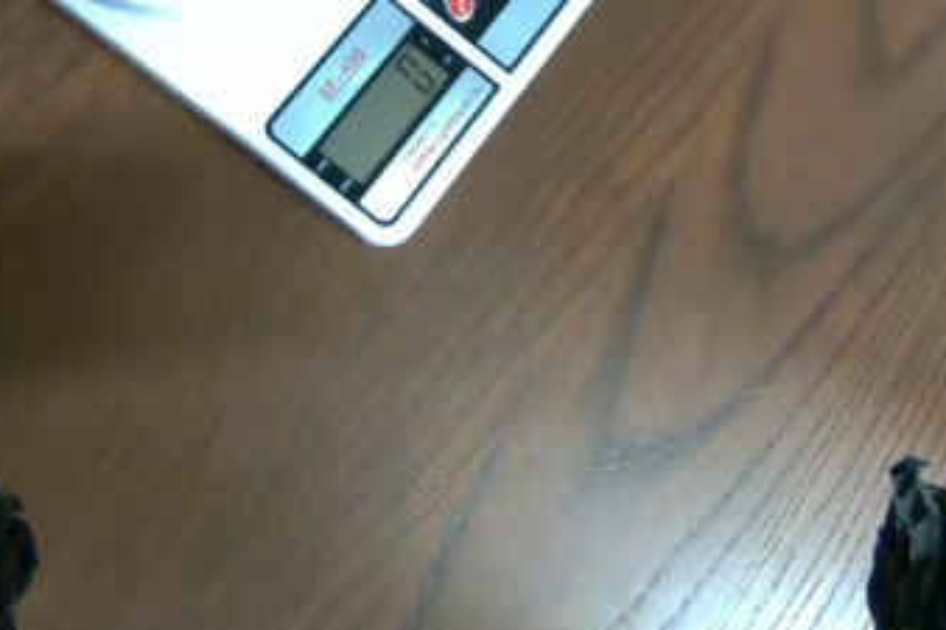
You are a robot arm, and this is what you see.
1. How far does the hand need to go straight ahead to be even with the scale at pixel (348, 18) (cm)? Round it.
25 centimetres
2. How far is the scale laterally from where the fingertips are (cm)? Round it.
left: 4 centimetres
